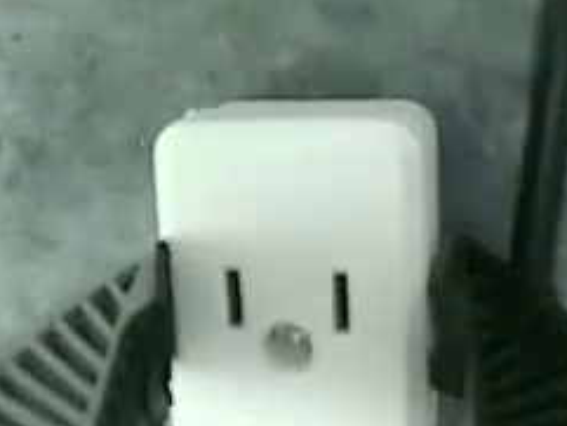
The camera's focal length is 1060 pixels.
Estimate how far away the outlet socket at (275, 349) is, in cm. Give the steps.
Actual size ≈ 2.7 cm
Edges: (179, 349), (429, 349)
Apparent size = 429 − 179 = 250 px
Distance from the camera = focal length × actual size ÷ apparent size = 1060 × 2.7 ÷ 250 = 11.4 cm
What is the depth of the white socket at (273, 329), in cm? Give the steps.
Actual size ≈ 2.7 cm
Edges: (175, 331), (427, 327)
Apparent size = √((427 − 175)² + (331 − 327)²) = 252 px
Distance from the camera = focal length × actual size ÷ apparent size = 1060 × 2.7 ÷ 252 = 11.4 cm
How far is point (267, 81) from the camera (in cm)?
13.1
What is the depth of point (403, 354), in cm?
11.0
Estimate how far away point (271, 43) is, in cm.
13.1
